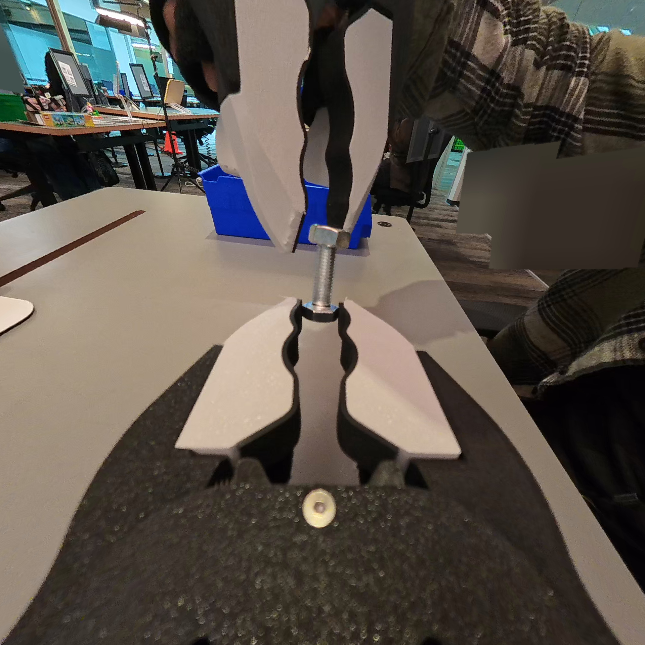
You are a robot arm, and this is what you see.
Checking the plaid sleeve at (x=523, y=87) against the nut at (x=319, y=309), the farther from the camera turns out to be the plaid sleeve.
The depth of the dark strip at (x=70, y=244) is 16.7 in.
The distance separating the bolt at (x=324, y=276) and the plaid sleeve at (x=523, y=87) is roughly 10.7 in.
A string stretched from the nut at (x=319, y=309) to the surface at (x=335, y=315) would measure 0.3 in.
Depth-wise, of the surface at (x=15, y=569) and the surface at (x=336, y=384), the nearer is the surface at (x=15, y=569).
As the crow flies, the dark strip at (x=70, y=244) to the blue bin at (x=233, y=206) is 10.1 in.
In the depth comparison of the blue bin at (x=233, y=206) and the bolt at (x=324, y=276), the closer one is the bolt.
